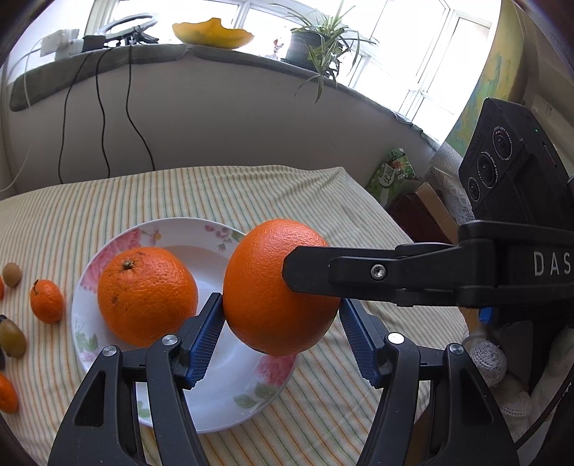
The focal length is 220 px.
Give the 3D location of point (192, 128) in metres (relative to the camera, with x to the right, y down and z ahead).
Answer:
(-0.189, -0.230, 0.392)

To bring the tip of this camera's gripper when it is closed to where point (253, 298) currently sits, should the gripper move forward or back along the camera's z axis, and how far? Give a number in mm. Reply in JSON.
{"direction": "back", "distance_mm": 41}

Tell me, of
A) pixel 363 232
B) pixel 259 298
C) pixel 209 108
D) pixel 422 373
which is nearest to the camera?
pixel 422 373

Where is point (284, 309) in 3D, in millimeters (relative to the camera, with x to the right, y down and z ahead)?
(1, 29, 87)

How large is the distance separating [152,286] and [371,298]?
112mm

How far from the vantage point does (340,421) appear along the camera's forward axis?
129mm

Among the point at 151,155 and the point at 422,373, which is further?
the point at 151,155

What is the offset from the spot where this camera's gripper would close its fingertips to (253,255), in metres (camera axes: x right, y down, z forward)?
(-0.013, -0.027, -0.034)

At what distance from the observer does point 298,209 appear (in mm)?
316

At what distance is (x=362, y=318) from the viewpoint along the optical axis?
8.6cm

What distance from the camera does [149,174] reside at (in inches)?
10.48

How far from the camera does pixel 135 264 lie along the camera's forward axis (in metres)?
0.11

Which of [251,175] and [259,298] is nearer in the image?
[259,298]

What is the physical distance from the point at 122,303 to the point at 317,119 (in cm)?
56.9

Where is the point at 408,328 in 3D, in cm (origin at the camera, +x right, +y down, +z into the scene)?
(15.1, 10.9, 21.7)

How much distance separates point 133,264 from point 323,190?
0.32 m

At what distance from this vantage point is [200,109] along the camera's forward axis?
0.37 meters

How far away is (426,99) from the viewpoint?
4.513 ft

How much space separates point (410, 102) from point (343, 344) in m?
2.14

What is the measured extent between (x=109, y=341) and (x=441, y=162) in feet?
4.10

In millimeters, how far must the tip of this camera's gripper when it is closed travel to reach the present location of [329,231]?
185

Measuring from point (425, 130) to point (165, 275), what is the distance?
2.18 meters

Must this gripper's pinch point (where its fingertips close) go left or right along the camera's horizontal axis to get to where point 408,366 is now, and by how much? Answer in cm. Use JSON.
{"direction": "right", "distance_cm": 4.1}

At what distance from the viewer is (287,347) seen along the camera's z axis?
92mm

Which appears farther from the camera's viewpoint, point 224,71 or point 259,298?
point 224,71

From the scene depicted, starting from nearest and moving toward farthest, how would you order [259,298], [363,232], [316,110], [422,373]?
[422,373] < [259,298] < [363,232] < [316,110]

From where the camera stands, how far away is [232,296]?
9.5 cm
